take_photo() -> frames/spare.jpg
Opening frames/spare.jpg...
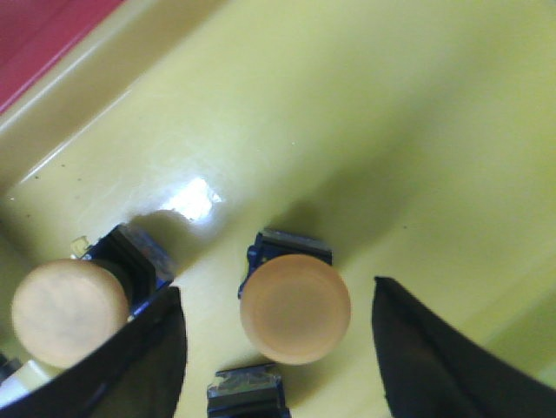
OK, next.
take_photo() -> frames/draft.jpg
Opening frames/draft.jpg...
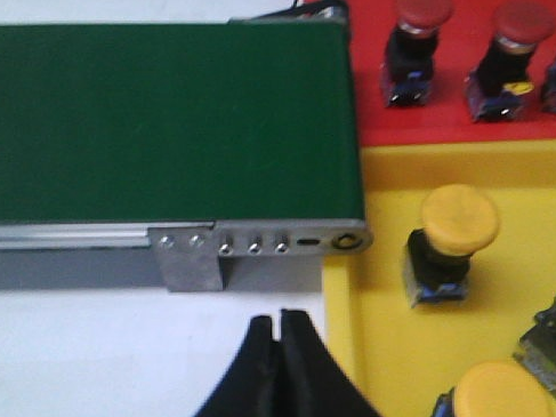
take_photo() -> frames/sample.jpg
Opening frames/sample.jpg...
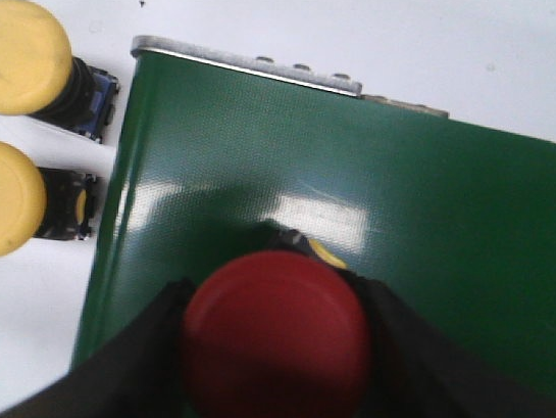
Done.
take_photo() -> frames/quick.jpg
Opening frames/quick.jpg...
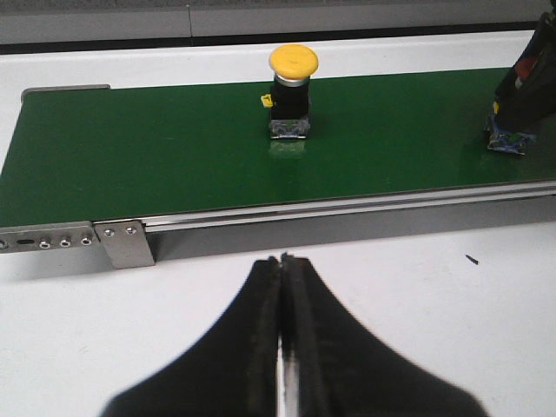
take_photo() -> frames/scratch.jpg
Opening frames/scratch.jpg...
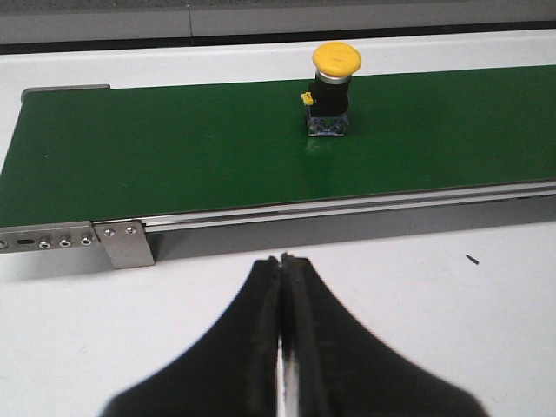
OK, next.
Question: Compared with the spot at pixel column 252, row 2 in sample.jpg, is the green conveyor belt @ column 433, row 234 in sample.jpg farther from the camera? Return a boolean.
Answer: False

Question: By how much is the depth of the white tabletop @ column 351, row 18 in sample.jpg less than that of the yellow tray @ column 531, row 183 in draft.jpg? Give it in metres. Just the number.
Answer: 0.128

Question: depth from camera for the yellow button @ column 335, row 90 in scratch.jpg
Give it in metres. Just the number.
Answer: 0.344

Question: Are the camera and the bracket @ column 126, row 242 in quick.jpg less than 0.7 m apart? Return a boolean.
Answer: True

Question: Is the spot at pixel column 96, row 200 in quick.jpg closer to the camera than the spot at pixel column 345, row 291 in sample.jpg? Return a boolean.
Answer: False

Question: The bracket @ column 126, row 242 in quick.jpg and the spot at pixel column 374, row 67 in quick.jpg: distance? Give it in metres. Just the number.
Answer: 0.394

